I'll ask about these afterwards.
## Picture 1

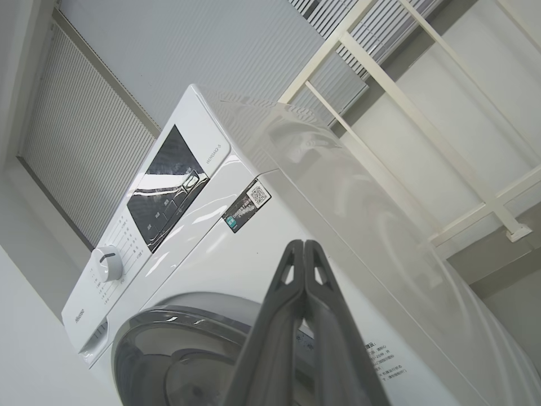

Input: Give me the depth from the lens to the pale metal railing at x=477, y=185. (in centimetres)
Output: 82.1cm
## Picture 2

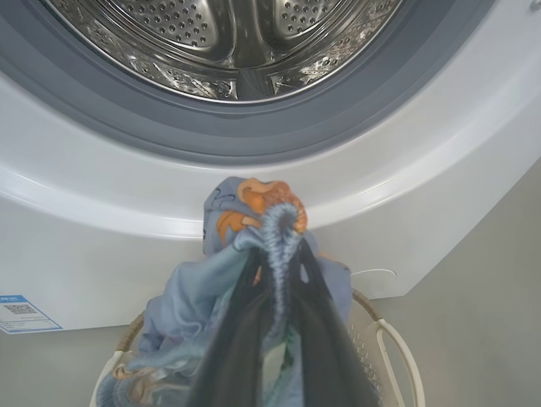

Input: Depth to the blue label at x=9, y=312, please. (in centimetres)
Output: 33.7cm
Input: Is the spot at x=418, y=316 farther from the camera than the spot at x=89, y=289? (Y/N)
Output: Y
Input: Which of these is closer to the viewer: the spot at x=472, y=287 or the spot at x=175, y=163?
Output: The spot at x=175, y=163
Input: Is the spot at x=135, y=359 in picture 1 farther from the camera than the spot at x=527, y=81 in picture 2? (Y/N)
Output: Y
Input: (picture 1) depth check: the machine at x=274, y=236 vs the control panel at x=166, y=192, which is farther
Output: The control panel
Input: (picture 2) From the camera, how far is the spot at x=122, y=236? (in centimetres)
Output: 26.6cm
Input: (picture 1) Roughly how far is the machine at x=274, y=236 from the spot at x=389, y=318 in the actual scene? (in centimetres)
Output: 13.2cm
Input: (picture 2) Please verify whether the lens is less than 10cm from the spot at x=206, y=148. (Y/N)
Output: N
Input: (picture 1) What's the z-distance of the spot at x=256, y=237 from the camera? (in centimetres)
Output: 28.5cm
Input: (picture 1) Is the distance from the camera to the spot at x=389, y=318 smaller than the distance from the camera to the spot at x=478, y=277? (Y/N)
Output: Y
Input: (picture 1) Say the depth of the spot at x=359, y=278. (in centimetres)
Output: 25.0cm
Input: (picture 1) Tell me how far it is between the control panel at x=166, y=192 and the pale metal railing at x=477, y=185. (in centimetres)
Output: 91.3cm
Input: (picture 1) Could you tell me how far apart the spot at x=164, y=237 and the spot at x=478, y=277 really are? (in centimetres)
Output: 93.9cm
